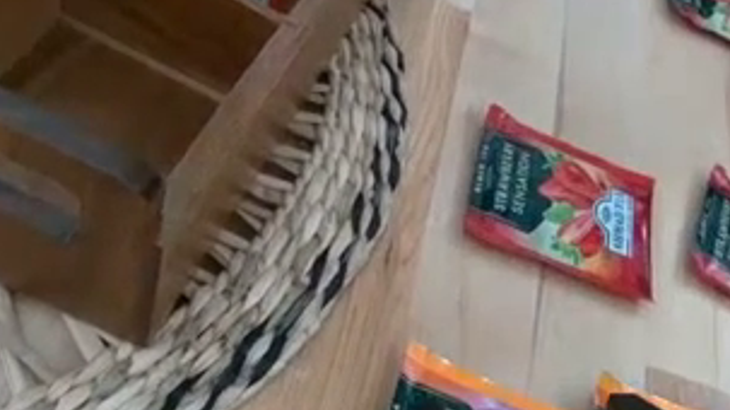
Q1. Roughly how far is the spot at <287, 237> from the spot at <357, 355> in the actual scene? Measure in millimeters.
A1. about 42 mm

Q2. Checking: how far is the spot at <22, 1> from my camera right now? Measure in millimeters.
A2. about 224 mm

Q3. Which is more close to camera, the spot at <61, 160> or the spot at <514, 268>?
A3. the spot at <61, 160>

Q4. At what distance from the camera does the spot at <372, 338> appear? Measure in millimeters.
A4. about 234 mm

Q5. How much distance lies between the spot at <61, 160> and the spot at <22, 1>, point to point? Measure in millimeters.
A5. about 83 mm

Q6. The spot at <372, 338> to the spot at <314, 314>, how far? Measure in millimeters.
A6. about 19 mm

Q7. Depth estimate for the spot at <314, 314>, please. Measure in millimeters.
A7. about 229 mm

